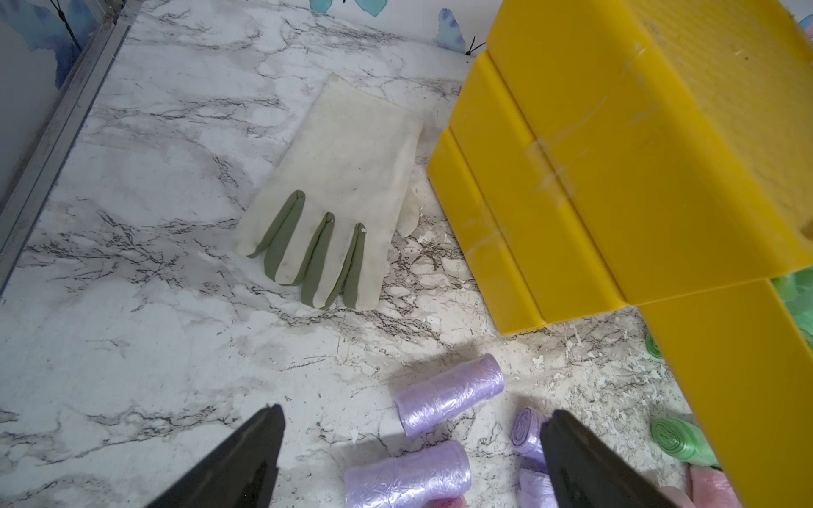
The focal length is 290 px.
vertical offset of the green roll @ x=678, y=438 from the tool axis in the tool frame?
Options: down: 20.1 cm | up: 20.1 cm
=> down: 20.1 cm
how far sideways is the green roll @ x=678, y=438 from the tool tip
Options: left: 27.9 cm | right: 27.9 cm
=> right: 27.9 cm
How far is the yellow drawer @ x=492, y=265 from the end effector fingertips?
Options: 28.7 cm | 40.3 cm | 56.6 cm | 20.4 cm
=> 20.4 cm
